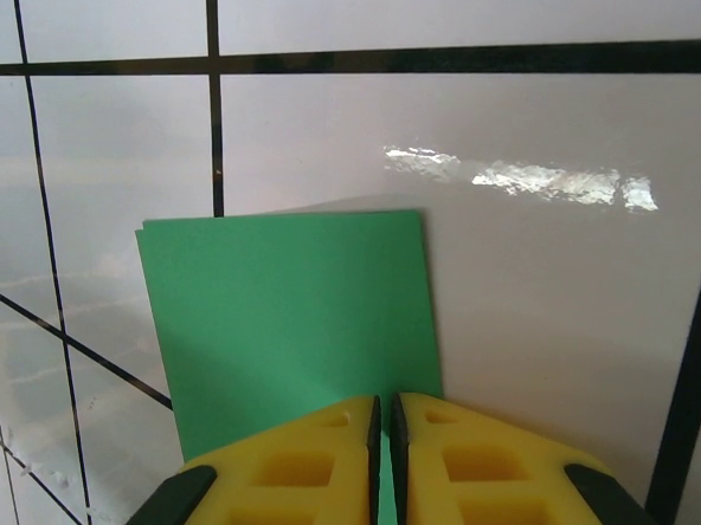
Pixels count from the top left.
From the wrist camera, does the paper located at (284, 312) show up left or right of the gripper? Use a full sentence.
Relative to the end effector, the paper located at (284, 312) falls on the left.
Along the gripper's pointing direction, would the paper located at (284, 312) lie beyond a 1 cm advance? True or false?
True.
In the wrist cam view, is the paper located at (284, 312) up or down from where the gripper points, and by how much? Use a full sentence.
The vertical component of the paper located at (284, 312)'s offset from the gripper axis, in the wrist image, is 1.1 cm up.
